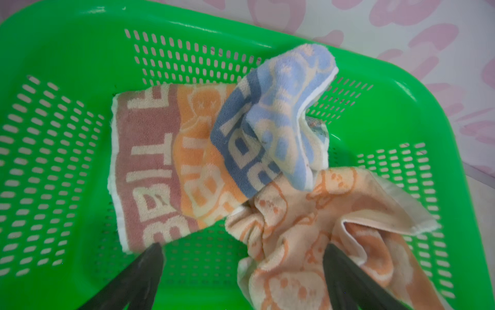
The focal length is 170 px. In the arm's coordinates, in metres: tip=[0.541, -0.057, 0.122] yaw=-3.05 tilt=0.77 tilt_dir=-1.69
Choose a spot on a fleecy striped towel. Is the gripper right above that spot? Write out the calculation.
Fleecy striped towel: pixel (205, 142)
Spot straight below the gripper: (221, 230)
Offset right in the picture ≈ -0.022 m
Offset up in the picture ≈ 0.081 m
Picture right, in the arm's axes = (cos(yaw), sin(yaw)) = (cos(-3.05), sin(-3.05)) = (-0.996, -0.091)
Picture up, in the arm's axes = (-sin(yaw), cos(yaw)) = (0.091, -0.996)
Move = offset right × picture right + offset up × picture up = -0.022 × (-0.996, -0.091) + 0.081 × (0.091, -0.996) = (0.029, -0.079) m
New position = tip + move = (0.541, -0.057) + (0.029, -0.079) = (0.570, -0.136) m
Length of the move = √(0.029² + (-0.079)²) = 0.084 m
Lined up (within 0.02 m)? 0.084 ≥ 0.02, so no
